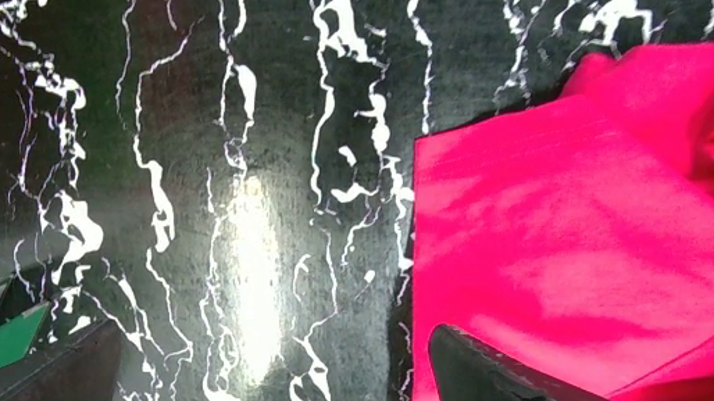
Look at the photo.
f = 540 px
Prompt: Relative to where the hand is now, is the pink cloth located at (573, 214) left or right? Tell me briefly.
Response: Confirmed: right.

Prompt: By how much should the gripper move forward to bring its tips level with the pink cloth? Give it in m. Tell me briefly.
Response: Looks like 0.098 m.

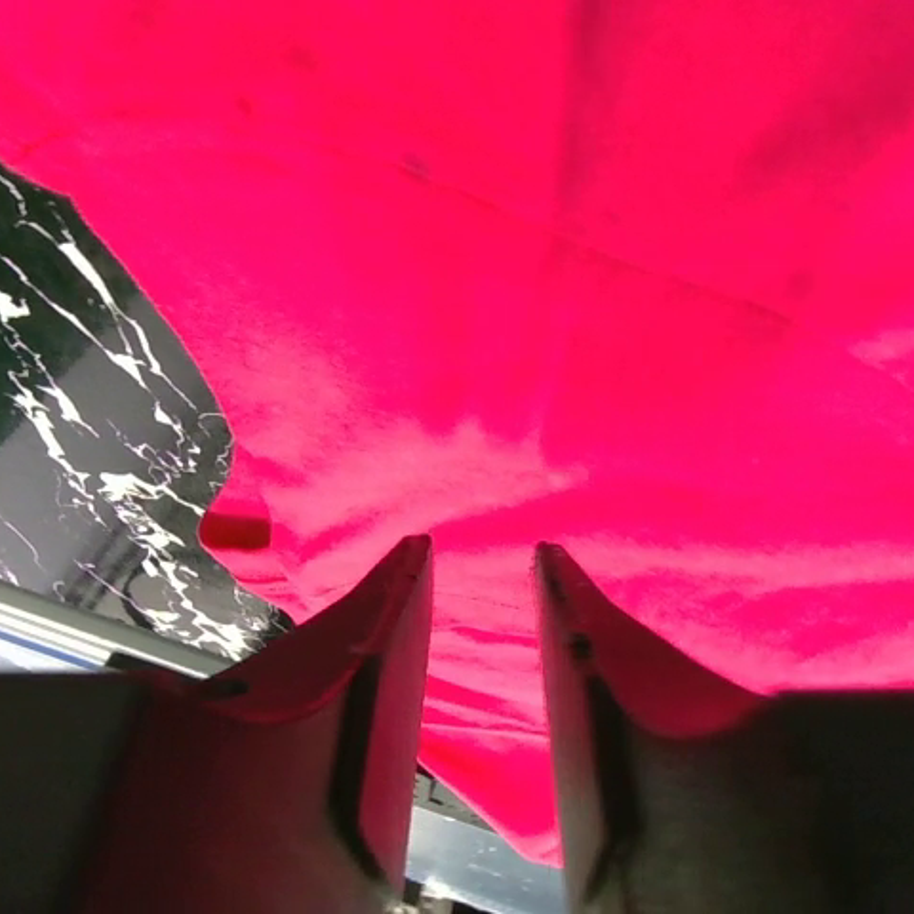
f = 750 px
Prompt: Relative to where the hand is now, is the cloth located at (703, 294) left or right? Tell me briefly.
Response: Confirmed: right.

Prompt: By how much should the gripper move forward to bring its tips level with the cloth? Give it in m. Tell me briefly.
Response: Looks like 0.018 m.

